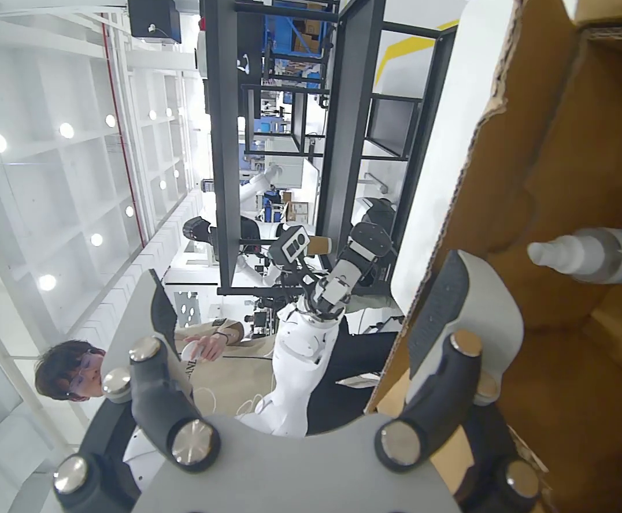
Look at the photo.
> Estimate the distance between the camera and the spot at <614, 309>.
23.4 centimetres
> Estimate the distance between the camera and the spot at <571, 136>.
14.7 centimetres
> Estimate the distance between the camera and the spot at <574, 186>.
16.6 centimetres
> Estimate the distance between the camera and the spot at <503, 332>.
7.4 centimetres
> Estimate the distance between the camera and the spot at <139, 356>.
7.7 centimetres
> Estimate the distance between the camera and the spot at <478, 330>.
7.4 centimetres
